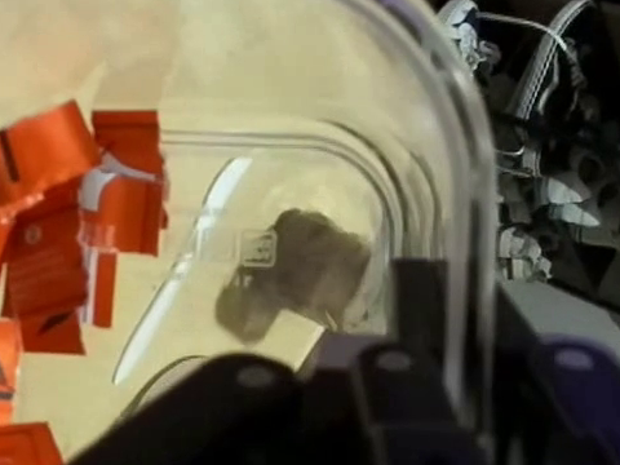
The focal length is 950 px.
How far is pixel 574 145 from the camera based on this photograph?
1.58 m

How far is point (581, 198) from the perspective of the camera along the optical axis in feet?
5.58

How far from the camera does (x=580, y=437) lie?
0.11 m

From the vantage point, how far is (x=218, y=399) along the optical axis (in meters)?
0.12

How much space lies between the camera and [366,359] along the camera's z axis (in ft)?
0.42

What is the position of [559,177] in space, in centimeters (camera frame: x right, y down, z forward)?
(43.9, -9.7, 169.0)

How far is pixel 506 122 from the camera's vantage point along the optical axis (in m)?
1.61

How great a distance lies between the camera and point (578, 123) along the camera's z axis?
1.66 m

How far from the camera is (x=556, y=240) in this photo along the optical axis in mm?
2005

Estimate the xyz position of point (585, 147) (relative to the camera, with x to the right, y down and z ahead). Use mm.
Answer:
(445, -137, 1555)

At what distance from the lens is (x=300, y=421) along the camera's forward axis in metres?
0.12

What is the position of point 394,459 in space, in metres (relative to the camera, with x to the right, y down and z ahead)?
(0.009, 0.023, 0.097)
